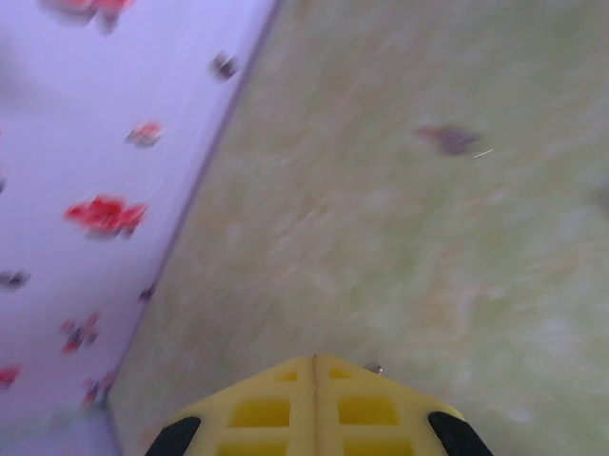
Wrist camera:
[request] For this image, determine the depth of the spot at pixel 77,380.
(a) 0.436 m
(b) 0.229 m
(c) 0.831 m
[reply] c
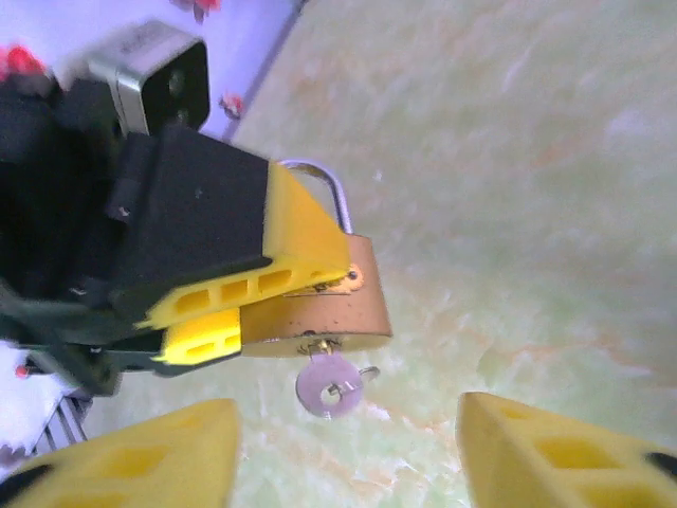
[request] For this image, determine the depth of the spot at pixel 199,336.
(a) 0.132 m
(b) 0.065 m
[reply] a
